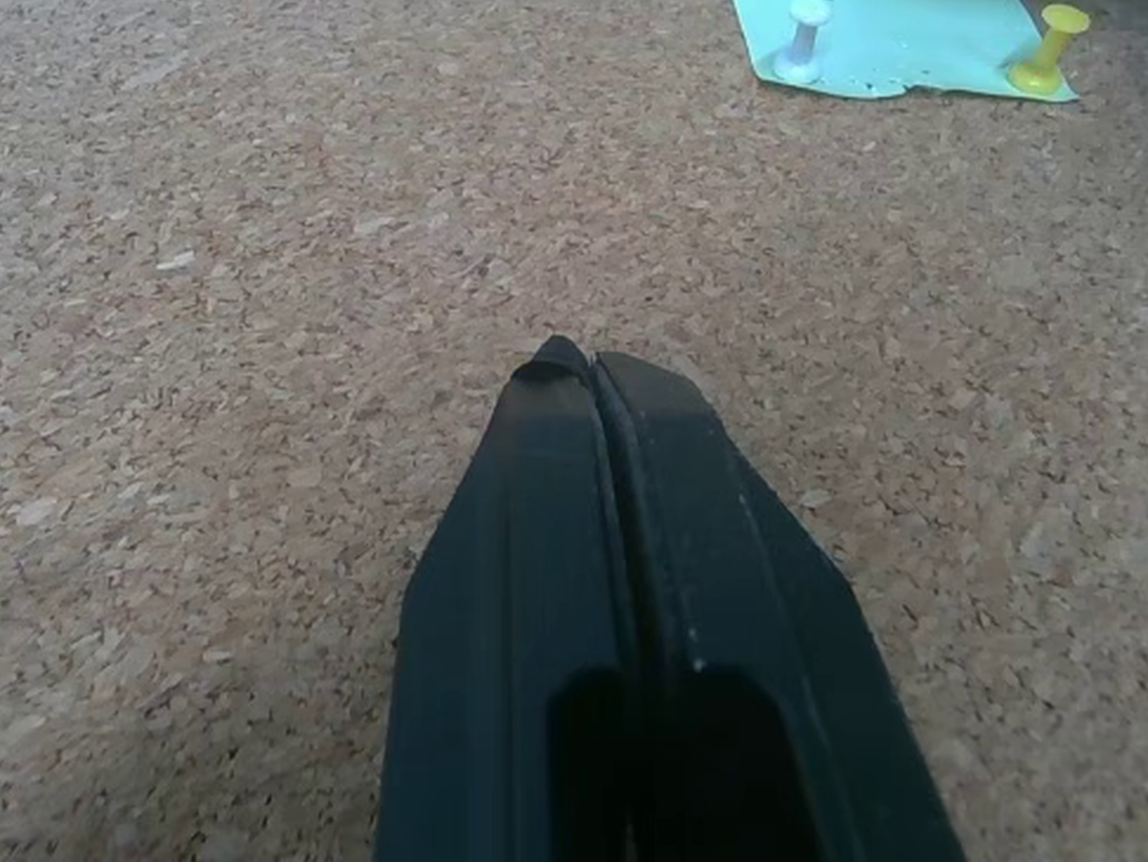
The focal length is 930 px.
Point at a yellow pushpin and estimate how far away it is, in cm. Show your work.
Position in the image: (1035, 74)
Opposite edges: (1027, 92), (1071, 6)
Size in pixels = √((1071 - 1027)² + (92 - 6)²) = 97 px
True size ≈ 1.4 cm
Distance from the camera = focal length × true size / size in pixels = 930 × 1.4 / 97 = 13.4 cm
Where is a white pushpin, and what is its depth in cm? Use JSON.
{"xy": [806, 24], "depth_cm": 13.7}
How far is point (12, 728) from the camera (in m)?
0.080
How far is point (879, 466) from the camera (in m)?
0.100
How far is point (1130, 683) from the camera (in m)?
0.086
